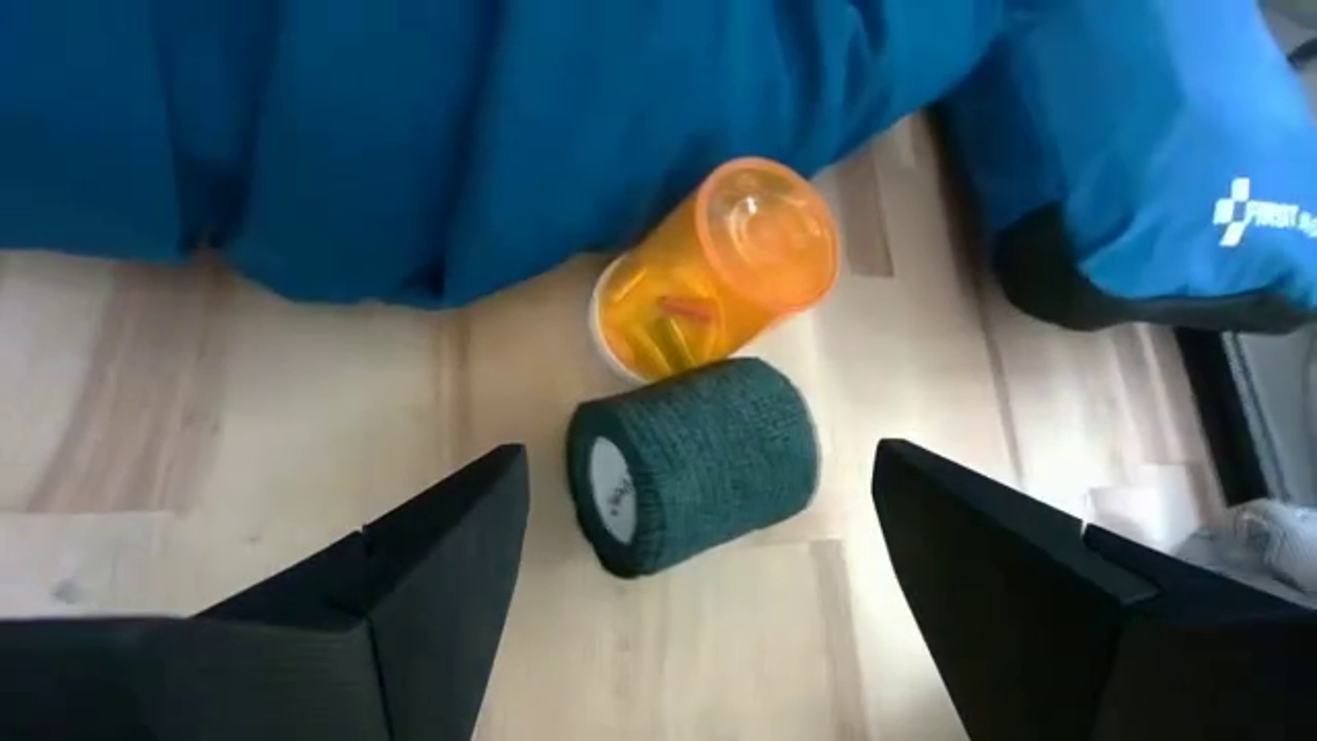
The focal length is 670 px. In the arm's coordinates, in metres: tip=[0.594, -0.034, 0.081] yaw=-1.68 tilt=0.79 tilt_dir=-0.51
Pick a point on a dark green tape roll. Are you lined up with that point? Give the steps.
Dark green tape roll: pixel (690, 490)
Where the gripper would land if lowered straight down: (625, 521)
Gap right in the picture ≈ 0.011 m
Gap up in the picture ≈ 0.006 m
Picture right, in the arm's axes = (cos(yaw), sin(yaw)) = (cos(-1.68), sin(-1.68)) = (-0.109, -0.994)
Picture up, in the arm's axes = (-sin(yaw), cos(yaw)) = (0.994, -0.109)
Move = gap right * picture right + gap up * picture up = 0.011 * (-0.109, -0.994) + 0.006 * (0.994, -0.109) = (0.005, -0.012) m
New position = tip + move = (0.594, -0.034) + (0.005, -0.012) = (0.599, -0.046) m
Length of the move = sqrt(0.005^2 + (-0.012)^2) = 0.013 m
Lined up (within 0.02 m)? 0.013 < 0.02, so yes
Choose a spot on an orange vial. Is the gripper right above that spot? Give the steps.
Orange vial: pixel (721, 264)
Where the gripper would land if lowered straight down: (625, 521)
Gap right in the picture ≈ 0.010 m
Gap up in the picture ≈ 0.052 m
Picture right, in the arm's axes = (cos(yaw), sin(yaw)) = (cos(-1.68), sin(-1.68)) = (-0.109, -0.994)
Picture up, in the arm's axes = (-sin(yaw), cos(yaw)) = (0.994, -0.109)
Move = gap right * picture right + gap up * picture up = 0.010 * (-0.109, -0.994) + 0.052 * (0.994, -0.109) = (0.051, -0.016) m
New position = tip + move = (0.594, -0.034) + (0.051, -0.016) = (0.645, -0.050) m
Length of the move = sqrt(0.051^2 + (-0.016)^2) = 0.053 m
Lined up (within 0.02 m)? 0.053 >= 0.02, so no
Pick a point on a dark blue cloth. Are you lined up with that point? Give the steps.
Dark blue cloth: pixel (474, 122)
Where the gripper would land if lowered straight down: (625, 521)
Gap right in the picture ≈ -0.045 m
Gap up in the picture ≈ 0.068 m
Picture right, in the arm's axes = (cos(yaw), sin(yaw)) = (cos(-1.68), sin(-1.68)) = (-0.109, -0.994)
Picture up, in the arm's axes = (-sin(yaw), cos(yaw)) = (0.994, -0.109)
Move = gap right * picture right + gap up * picture up = -0.045 * (-0.109, -0.994) + 0.068 * (0.994, -0.109) = (0.072, 0.037) m
New position = tip + move = (0.594, -0.034) + (0.072, 0.037) = (0.666, 0.003) m
Length of the move = sqrt(0.072^2 + 0.037^2) = 0.081 m
Lined up (within 0.02 m)? 0.081 >= 0.02, so no
